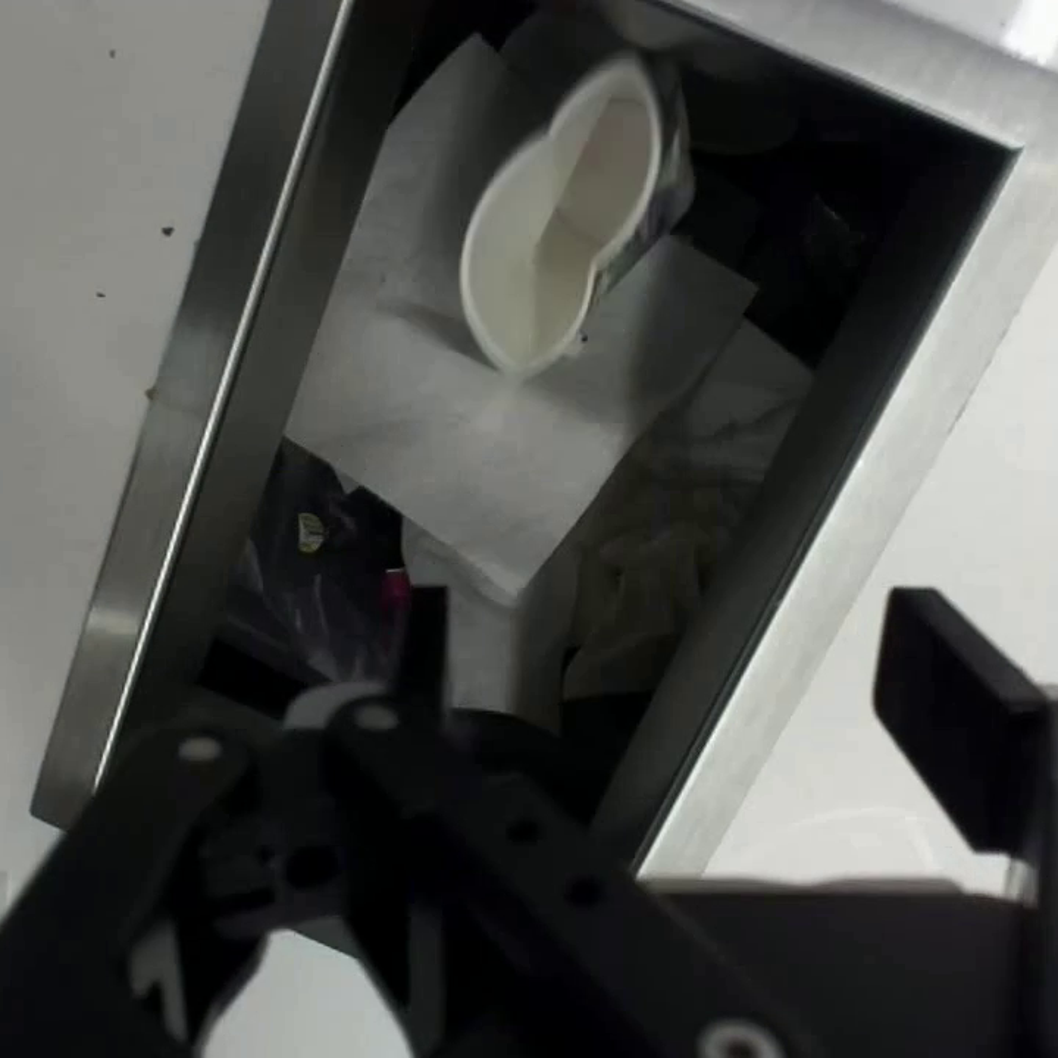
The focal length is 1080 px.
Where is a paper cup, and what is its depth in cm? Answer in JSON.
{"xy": [534, 278], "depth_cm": 41.8}
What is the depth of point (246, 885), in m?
0.113
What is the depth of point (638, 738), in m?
0.360
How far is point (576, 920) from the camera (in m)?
0.083
